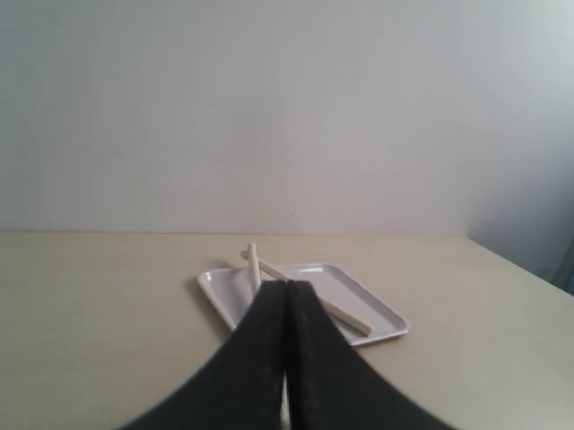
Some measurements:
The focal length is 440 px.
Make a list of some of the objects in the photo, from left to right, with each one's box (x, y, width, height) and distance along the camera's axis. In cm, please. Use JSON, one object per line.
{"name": "white tray", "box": [198, 263, 211, 83], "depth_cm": 60.2}
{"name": "beige wooden stick", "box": [240, 250, 132, 86], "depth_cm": 60.7}
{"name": "beige wooden stick", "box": [247, 243, 14, 54], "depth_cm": 61.9}

